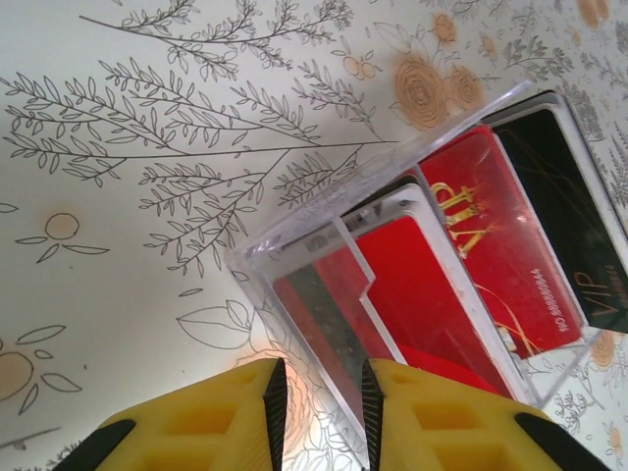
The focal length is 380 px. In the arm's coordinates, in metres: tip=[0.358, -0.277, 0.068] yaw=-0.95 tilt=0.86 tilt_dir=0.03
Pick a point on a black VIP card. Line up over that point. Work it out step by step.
Black VIP card: pixel (579, 217)
Spot straight below the gripper: (247, 361)
Error right in the picture ≈ 0.083 m
Error up in the picture ≈ 0.045 m
Picture right, in the arm's axes = (cos(yaw), sin(yaw)) = (cos(-0.95), sin(-0.95)) = (0.582, -0.813)
Picture up, in the arm's axes = (-sin(yaw), cos(yaw)) = (0.813, 0.582)
Move = error right * picture right + error up * picture up = 0.083 * (0.582, -0.813) + 0.045 * (0.813, 0.582) = (0.085, -0.041) m
Goal = tip + move = (0.358, -0.277) + (0.085, -0.041) = (0.443, -0.318) m
Distance to move = sqrt(0.085^2 + (-0.041)^2) = 0.094 m
Lined up before the move (within 0.02 m)? 0.094 >= 0.02, so no
